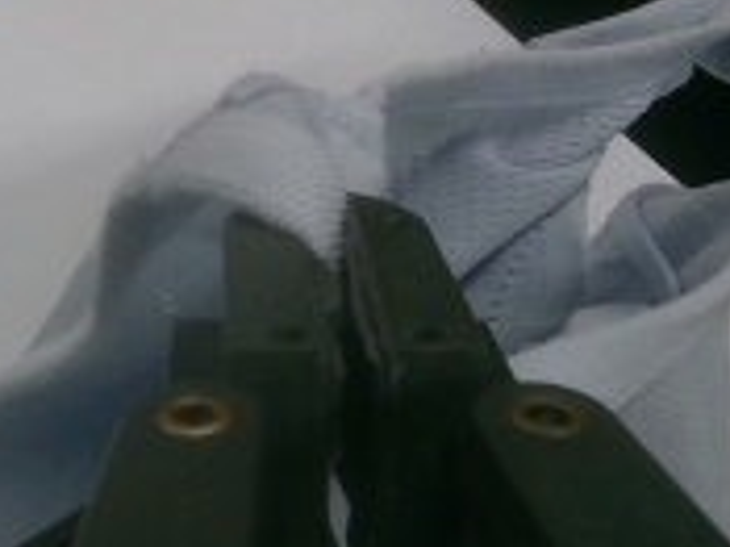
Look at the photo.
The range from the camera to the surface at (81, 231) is 332 millimetres.
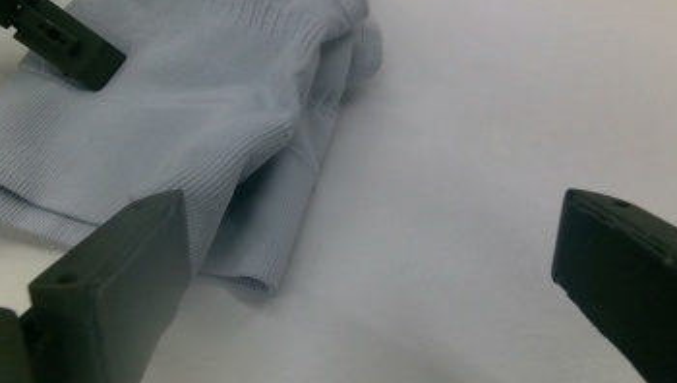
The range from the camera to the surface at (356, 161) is 192 millimetres.
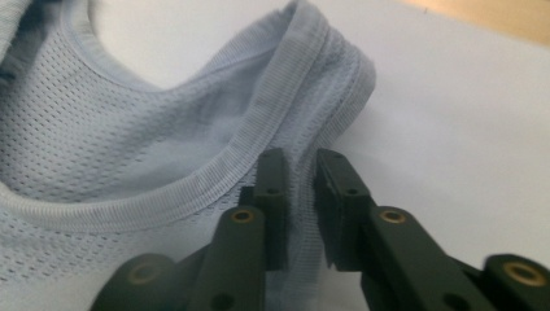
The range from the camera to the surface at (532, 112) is 148 millimetres.
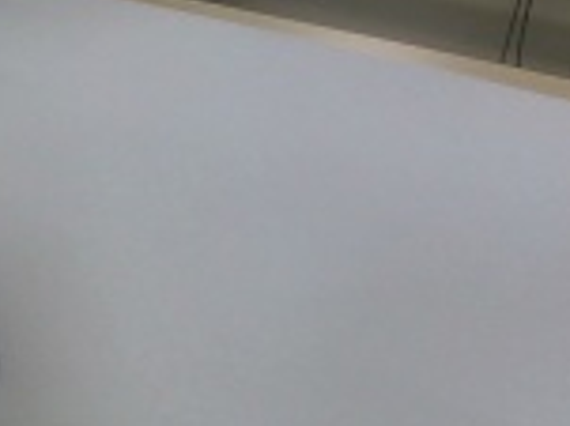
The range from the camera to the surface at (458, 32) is 1555 millimetres.
